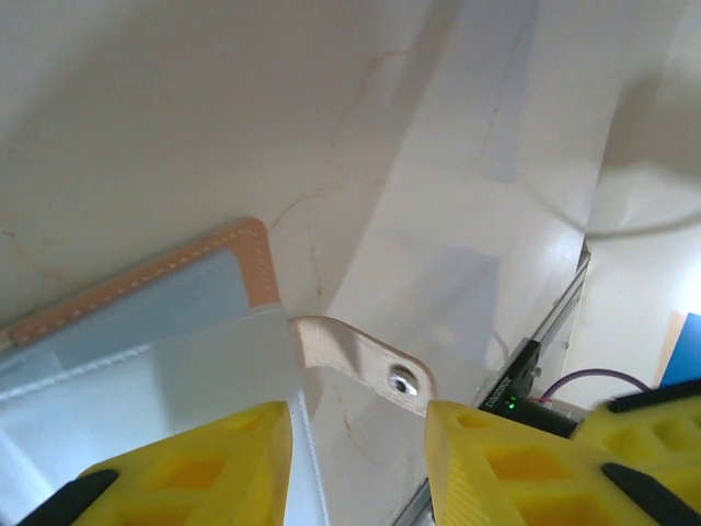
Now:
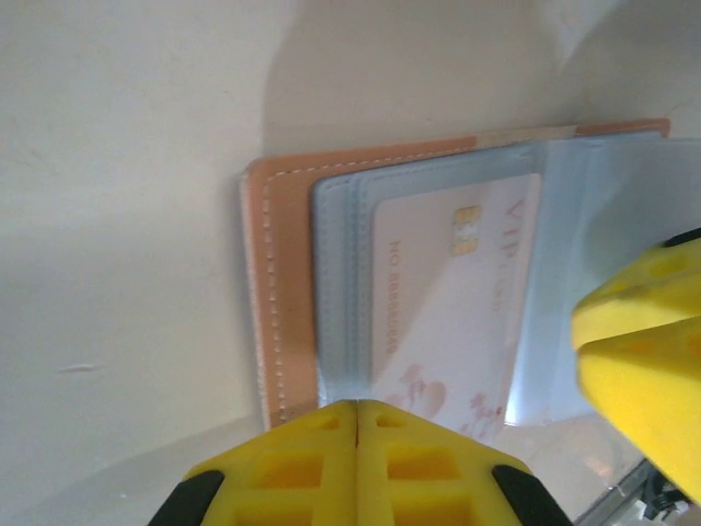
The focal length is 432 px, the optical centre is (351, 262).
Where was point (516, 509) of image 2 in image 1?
on the gripper
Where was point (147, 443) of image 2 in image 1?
out of view
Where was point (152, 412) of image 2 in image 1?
out of view
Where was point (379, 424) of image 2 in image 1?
on the gripper
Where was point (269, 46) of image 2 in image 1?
out of view
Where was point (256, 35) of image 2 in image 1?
out of view
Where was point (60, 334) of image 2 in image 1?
out of view
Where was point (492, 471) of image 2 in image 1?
on the gripper
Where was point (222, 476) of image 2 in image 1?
on the gripper
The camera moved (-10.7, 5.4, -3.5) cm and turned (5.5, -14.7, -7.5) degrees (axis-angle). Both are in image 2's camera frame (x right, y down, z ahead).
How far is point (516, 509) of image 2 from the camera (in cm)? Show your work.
Same point in image 1: it moves with the camera, so can't triangulate
Depth ≈ 5.4 cm
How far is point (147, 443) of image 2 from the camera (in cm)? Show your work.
Same point in image 1: out of view, so can't triangulate
Depth ≈ 8.3 cm
